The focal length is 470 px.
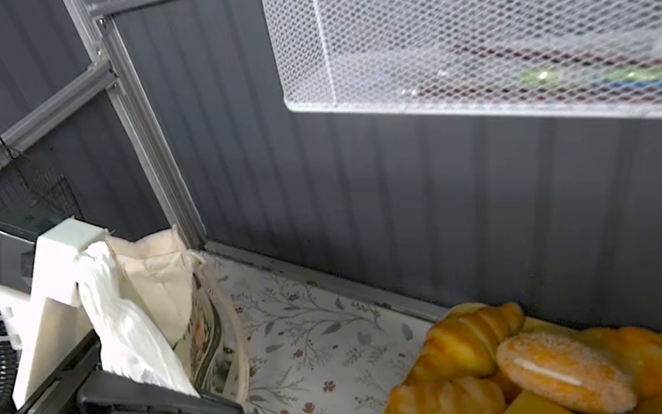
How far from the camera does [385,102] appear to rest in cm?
42.6

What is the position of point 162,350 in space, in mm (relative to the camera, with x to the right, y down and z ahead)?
(-80, 64, 210)

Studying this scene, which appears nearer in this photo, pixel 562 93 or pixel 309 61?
pixel 562 93

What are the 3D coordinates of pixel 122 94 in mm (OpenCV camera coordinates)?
(-357, -188, 779)

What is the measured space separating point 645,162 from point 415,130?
0.19 meters

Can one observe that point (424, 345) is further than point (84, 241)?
Yes

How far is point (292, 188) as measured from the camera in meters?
0.76

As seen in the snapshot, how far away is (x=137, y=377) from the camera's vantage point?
0.21 metres

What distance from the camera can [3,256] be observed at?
17.6cm

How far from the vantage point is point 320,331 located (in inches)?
28.24

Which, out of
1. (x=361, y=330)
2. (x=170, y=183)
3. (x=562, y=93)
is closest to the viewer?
(x=562, y=93)

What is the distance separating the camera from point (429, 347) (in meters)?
0.62

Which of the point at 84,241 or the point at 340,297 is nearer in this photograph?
the point at 84,241

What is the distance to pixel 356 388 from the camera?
0.64 meters

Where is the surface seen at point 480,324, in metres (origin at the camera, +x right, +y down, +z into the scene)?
(0.163, 0.133, 0.621)

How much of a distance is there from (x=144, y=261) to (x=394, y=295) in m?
0.38

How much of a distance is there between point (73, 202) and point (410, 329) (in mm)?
562

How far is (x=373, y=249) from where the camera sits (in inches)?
29.44

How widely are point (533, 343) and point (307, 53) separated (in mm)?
356

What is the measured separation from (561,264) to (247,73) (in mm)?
427

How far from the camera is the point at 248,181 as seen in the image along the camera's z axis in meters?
0.80

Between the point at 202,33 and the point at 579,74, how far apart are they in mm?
454

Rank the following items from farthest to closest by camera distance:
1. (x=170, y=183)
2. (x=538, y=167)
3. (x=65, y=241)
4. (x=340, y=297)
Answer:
(x=170, y=183) > (x=340, y=297) > (x=538, y=167) > (x=65, y=241)
